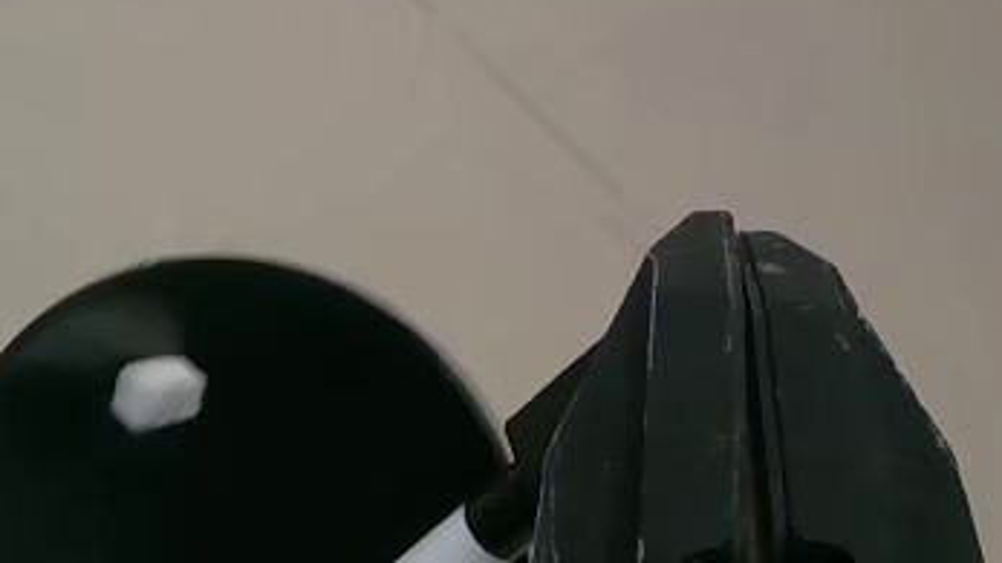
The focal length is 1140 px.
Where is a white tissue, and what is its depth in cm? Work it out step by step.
Position in the image: (157, 388)
Edges: (114, 394), (203, 394)
Apparent size = 203 − 114 = 89 px
Physical size ≈ 1.4 cm
Depth = focal length × physical size ÷ apparent size = 1140 × 1.4 ÷ 89 = 17.9 cm
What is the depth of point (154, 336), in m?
0.18
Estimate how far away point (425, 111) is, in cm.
40.7
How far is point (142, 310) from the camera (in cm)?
17.3
